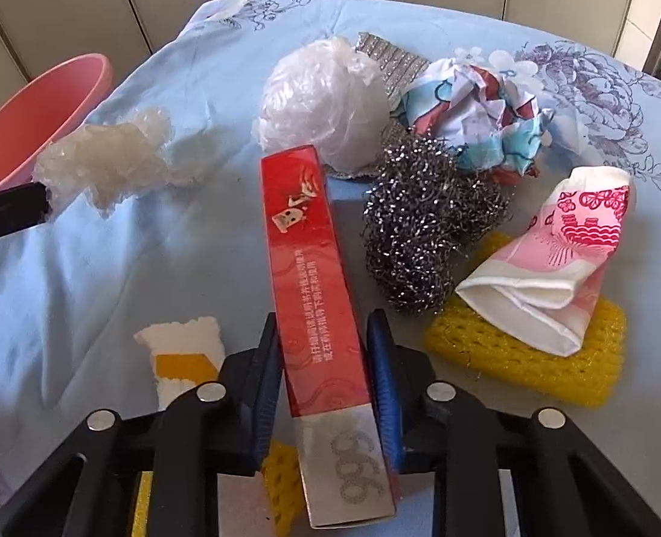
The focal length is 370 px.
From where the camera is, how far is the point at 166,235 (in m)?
0.182

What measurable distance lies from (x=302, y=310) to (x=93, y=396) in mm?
117

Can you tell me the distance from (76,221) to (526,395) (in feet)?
0.851

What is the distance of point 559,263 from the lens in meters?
0.109

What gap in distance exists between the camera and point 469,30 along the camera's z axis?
0.235m

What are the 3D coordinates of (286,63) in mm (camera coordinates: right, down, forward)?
(-20, -92, 149)

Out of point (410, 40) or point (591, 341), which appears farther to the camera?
point (410, 40)

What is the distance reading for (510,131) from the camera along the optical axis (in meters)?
0.139

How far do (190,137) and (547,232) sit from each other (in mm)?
210

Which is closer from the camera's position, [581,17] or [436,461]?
[436,461]

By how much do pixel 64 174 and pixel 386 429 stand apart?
0.525 feet

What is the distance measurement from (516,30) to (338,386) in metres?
0.290

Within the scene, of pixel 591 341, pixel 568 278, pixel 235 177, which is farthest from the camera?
pixel 235 177

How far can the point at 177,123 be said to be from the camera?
8.90 inches

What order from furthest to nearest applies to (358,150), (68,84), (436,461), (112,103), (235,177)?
(68,84) > (112,103) > (235,177) > (358,150) > (436,461)

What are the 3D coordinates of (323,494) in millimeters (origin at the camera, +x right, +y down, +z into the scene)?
(-2, 62, 88)

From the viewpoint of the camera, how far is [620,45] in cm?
61.4

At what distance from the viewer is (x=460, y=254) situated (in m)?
0.128

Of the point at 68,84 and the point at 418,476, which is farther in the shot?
the point at 68,84

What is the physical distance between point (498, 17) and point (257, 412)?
2.875 ft

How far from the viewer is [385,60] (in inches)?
8.37

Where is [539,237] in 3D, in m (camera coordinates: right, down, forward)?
(0.083, -0.010, 0.131)

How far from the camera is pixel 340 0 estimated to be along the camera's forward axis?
0.268 metres
